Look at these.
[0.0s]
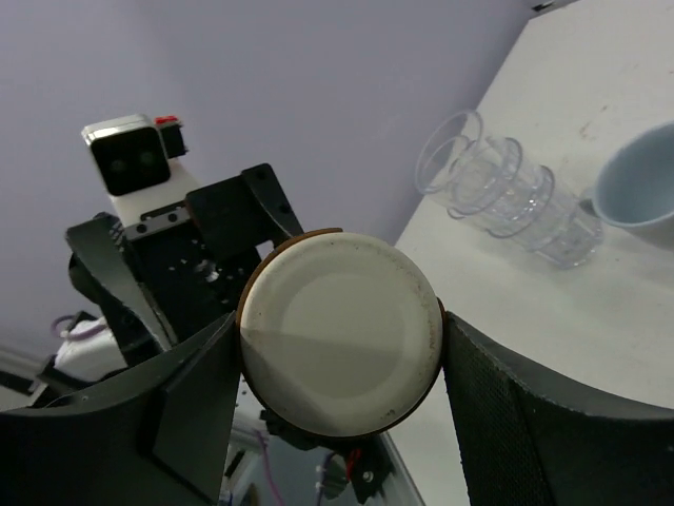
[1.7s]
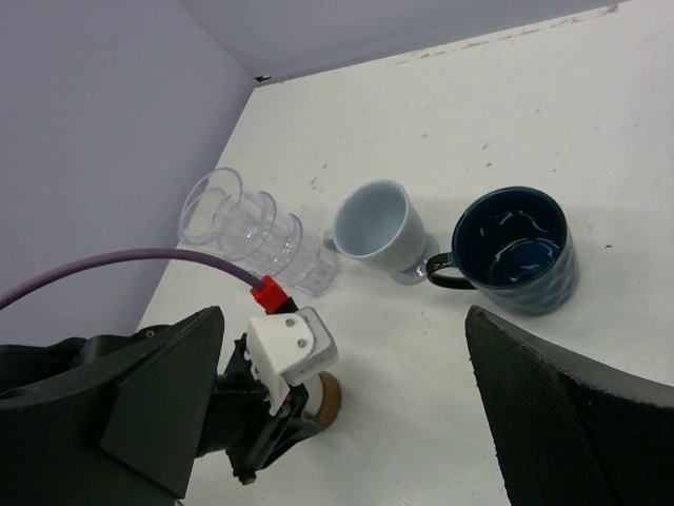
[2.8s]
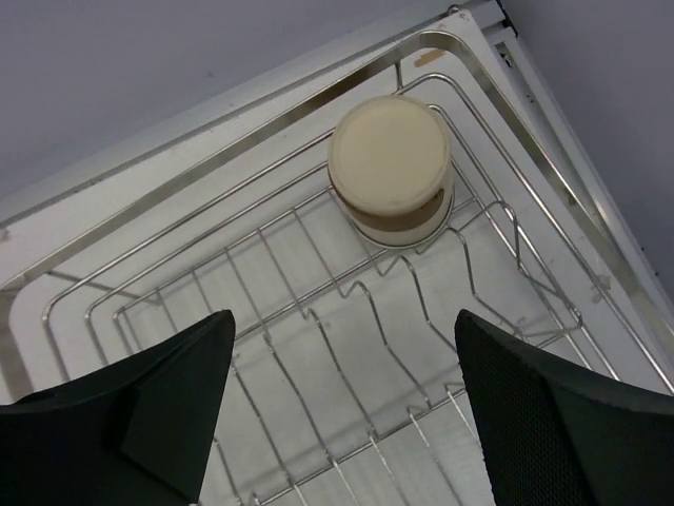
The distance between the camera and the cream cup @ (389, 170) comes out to 21.2 centimetres.
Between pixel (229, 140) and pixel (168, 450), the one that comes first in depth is pixel (168, 450).
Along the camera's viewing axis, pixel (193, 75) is 33.7 centimetres out.
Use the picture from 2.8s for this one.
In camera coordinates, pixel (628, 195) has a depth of 31.5 centimetres.
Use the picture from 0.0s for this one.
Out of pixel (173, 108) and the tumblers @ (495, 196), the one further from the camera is pixel (173, 108).
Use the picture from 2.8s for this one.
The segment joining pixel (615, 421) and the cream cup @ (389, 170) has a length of 16.8 centimetres.
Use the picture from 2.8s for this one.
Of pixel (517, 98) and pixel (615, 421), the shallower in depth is pixel (615, 421).
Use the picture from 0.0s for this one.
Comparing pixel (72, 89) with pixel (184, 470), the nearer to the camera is pixel (184, 470).
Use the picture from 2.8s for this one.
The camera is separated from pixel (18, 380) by 23.0 centimetres.
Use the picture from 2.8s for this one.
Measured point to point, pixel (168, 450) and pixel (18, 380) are 20.1 centimetres apart.
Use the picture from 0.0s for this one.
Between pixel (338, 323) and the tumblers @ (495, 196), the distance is 28.0 centimetres.
